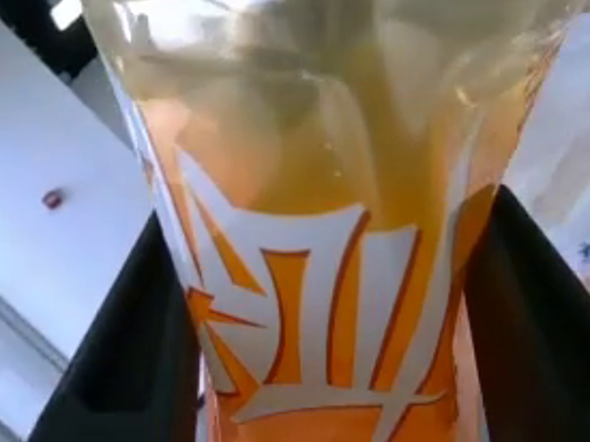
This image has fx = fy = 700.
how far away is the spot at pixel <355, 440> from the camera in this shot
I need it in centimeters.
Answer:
Roughly 10.5 centimeters
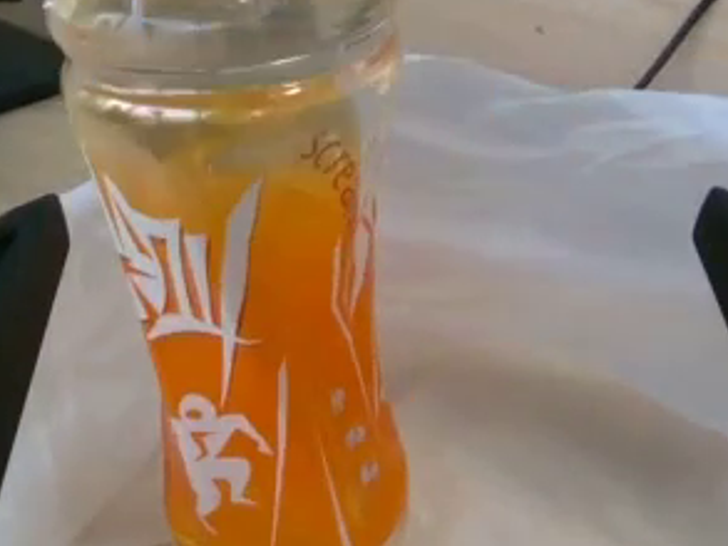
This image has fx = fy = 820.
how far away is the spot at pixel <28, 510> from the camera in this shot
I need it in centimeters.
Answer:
Roughly 21.8 centimeters
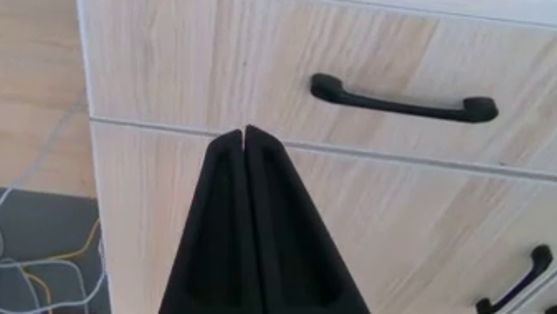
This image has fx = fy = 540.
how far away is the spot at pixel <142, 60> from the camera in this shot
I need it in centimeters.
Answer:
Roughly 35.2 centimeters
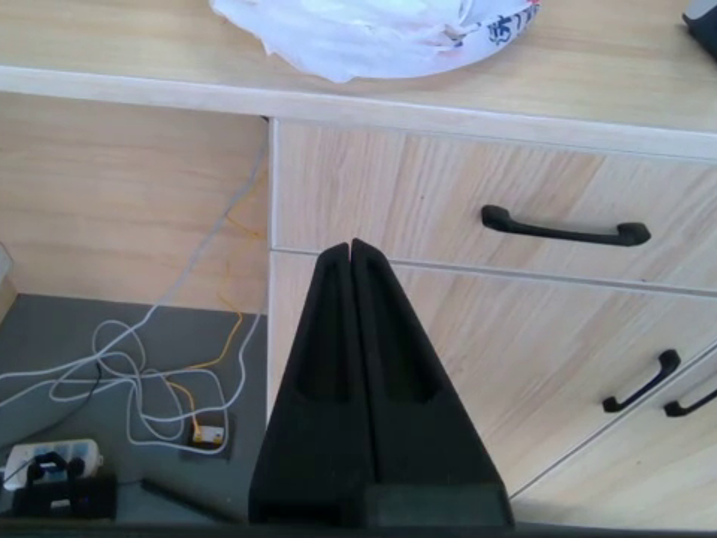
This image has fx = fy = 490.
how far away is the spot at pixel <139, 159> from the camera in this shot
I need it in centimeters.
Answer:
Roughly 89.2 centimeters
